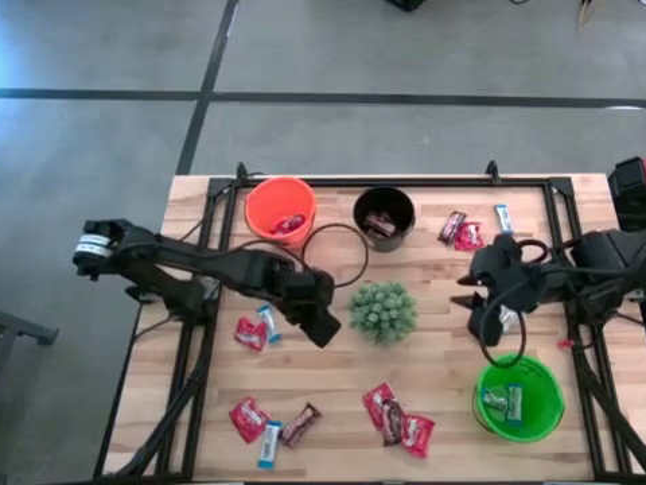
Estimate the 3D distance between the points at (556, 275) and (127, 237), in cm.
61.9
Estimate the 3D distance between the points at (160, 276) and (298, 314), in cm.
27.5
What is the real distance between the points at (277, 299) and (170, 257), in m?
0.179
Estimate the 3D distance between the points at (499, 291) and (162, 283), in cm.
62.8
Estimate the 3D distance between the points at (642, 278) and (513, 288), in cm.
38.5
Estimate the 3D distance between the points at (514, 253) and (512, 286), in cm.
16.2
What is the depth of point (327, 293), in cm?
74.9
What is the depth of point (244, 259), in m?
0.705
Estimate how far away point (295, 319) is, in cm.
83.1
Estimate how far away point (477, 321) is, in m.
0.628
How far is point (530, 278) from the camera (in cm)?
54.3
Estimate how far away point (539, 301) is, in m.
0.533
